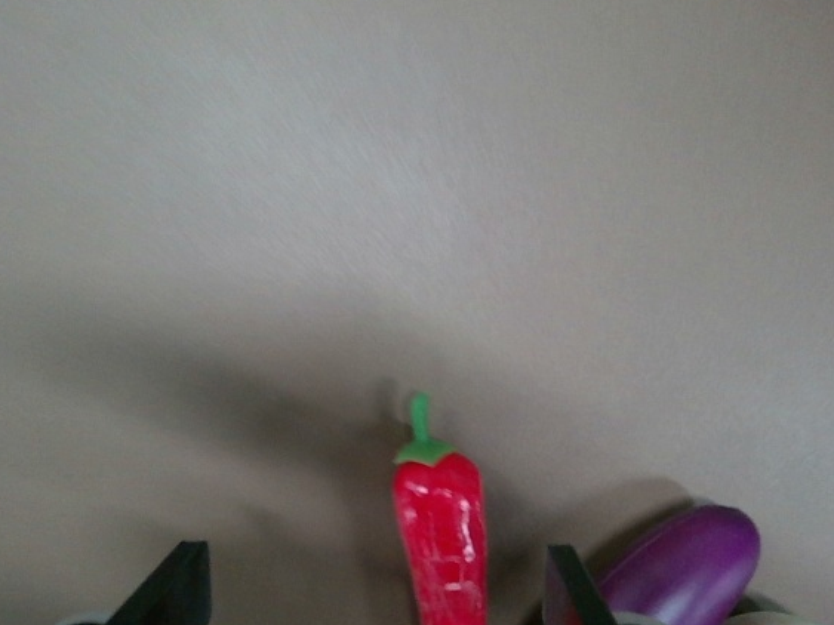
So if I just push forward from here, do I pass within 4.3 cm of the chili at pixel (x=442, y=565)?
yes
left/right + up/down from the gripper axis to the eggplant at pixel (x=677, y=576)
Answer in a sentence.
The sideways and vertical offset from the gripper's axis to the eggplant at pixel (x=677, y=576) is 10.0 cm to the right and 2.2 cm down.
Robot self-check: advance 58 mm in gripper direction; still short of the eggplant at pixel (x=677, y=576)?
no
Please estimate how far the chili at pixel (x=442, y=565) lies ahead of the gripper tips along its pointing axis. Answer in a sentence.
The approach-axis offset between the TCP and the chili at pixel (x=442, y=565) is 2.3 cm.
